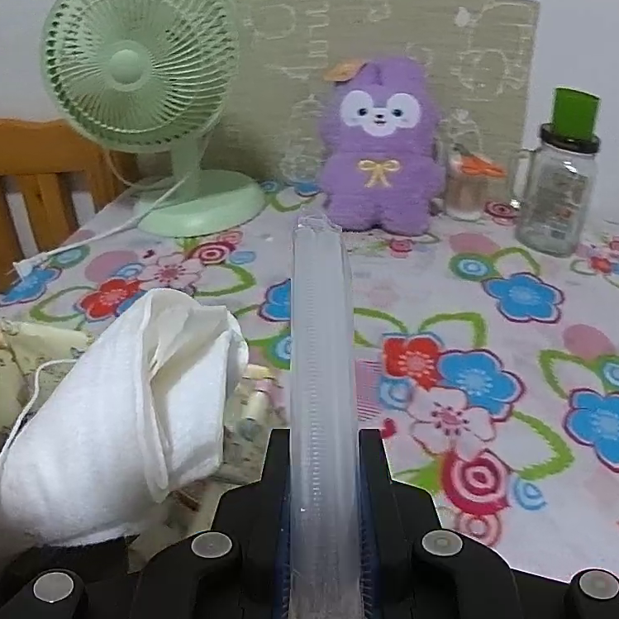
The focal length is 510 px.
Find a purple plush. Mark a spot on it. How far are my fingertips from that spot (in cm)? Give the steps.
Where the fingertips would meet: pixel (326, 457), depth ≈ 12.9 cm
Purple plush: pixel (383, 174), depth ≈ 54.0 cm
Forward = object depth - fingertip depth = 54.0 - 12.9 = 41.1 cm
Right of the fingertips ≈ 6.6 cm
Down from the fingertips ≈ -19.2 cm
Total distance = √(forward² + right² + down²) = √(41.1² + 6.6² + (-19.2)²) = 45.8 cm
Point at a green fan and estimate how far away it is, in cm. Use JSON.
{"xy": [140, 40], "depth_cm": 40.4}
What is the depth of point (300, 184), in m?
0.692
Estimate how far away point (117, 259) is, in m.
0.532
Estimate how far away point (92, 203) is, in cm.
77.1
